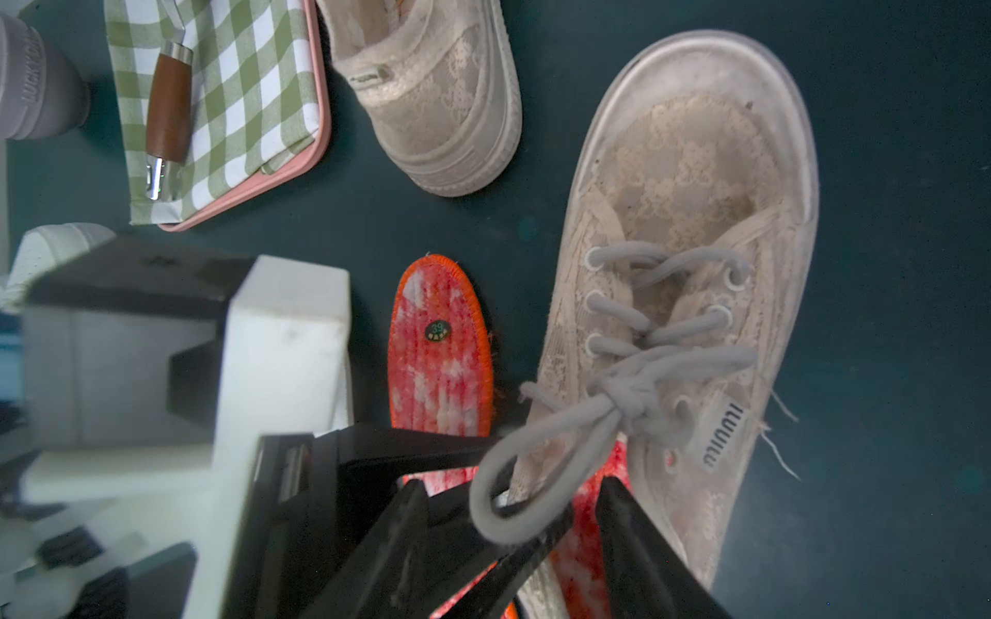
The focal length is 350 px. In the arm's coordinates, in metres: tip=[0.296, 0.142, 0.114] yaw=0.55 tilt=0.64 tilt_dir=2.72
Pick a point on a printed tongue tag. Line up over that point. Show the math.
Printed tongue tag: pixel (720, 428)
Going straight down, the gripper lands at: (575, 414)
Error right in the picture ≈ 0.060 m
Error up in the picture ≈ 0.012 m (as if seen from straight overhead; perspective puts the point's pixel below the landing spot)
Picture right, in the arm's axes = (cos(yaw), sin(yaw)) = (cos(0.55), sin(0.55)) = (0.853, 0.523)
Picture up, in the arm's axes = (-sin(yaw), cos(yaw)) = (-0.523, 0.853)
Move = error right · picture right + error up · picture up = 0.060 · (0.853, 0.523) + 0.012 · (-0.523, 0.853) = (0.045, 0.042) m
Target = tip + move = (0.296, 0.142) + (0.045, 0.042) = (0.341, 0.184) m
Distance to move = √(0.045² + 0.042²) = 0.062 m
Already lined up (within 0.02 m)? 0.062 ≥ 0.02, so no
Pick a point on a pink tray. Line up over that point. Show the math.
Pink tray: pixel (259, 181)
Going straight down, the gripper lands at: (575, 414)
Error right in the picture ≈ -0.240 m
Error up in the picture ≈ 0.147 m
Picture right, in the arm's axes = (cos(yaw), sin(yaw)) = (cos(0.55), sin(0.55)) = (0.853, 0.523)
Picture up, in the arm's axes = (-sin(yaw), cos(yaw)) = (-0.523, 0.853)
Move = error right · picture right + error up · picture up = -0.240 · (0.853, 0.523) + 0.147 · (-0.523, 0.853) = (-0.282, 0.000) m
Target = tip + move = (0.296, 0.142) + (-0.282, 0.000) = (0.014, 0.142) m
Distance to move = √((-0.282)² + 0.000²) = 0.282 m
Already lined up (within 0.02 m)? 0.282 ≥ 0.02, so no
